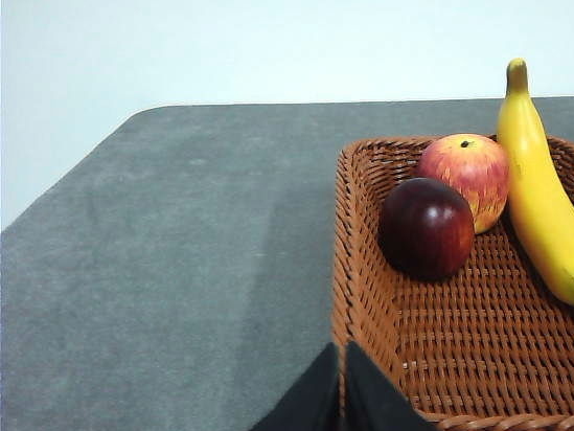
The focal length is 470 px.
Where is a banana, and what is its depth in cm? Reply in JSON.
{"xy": [570, 259], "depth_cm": 28.5}
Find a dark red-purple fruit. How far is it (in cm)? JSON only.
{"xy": [426, 223], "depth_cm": 29.4}
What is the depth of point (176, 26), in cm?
63.6
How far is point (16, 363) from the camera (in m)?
0.277
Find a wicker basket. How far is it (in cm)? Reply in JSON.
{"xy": [530, 380], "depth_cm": 25.6}
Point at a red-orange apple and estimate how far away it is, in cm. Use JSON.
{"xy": [467, 162], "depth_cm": 33.3}
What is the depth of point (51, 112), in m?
0.687
